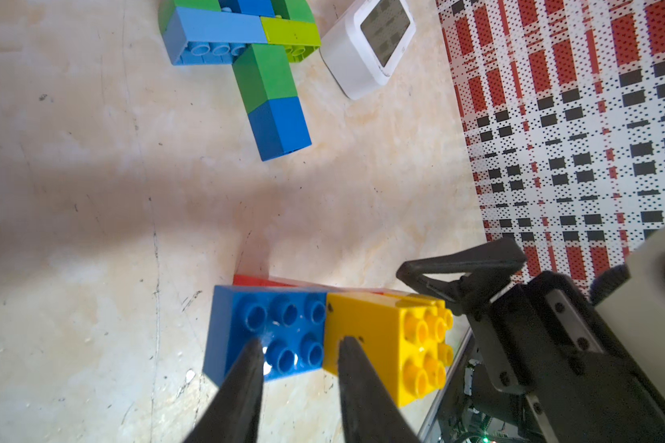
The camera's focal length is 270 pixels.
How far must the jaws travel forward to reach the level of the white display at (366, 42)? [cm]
about 24.1cm
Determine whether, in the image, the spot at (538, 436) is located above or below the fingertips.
below
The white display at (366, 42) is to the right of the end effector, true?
yes
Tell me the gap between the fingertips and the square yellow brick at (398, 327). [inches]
about 1.5in
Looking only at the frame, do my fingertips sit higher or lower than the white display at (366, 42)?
lower
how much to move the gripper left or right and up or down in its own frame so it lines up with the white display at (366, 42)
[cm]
right: 6.6cm, up: 9.8cm
